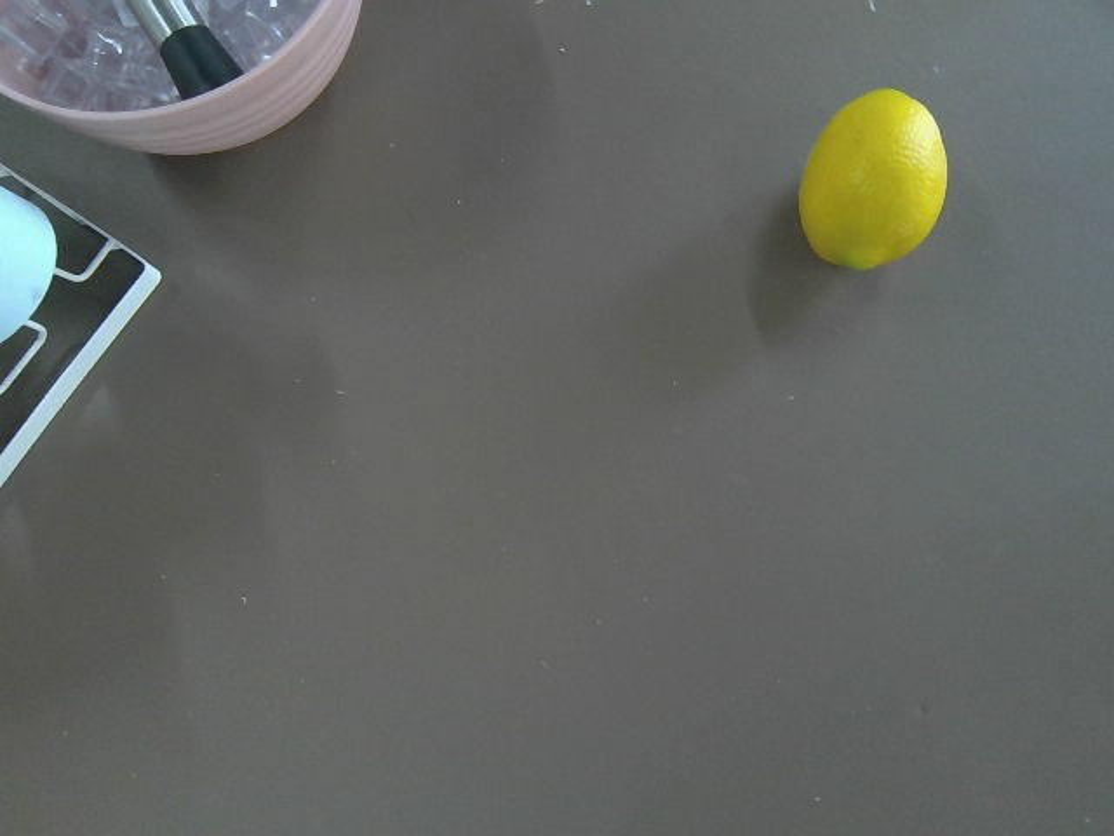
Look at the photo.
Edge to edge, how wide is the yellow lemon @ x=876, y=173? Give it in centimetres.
around 6 cm
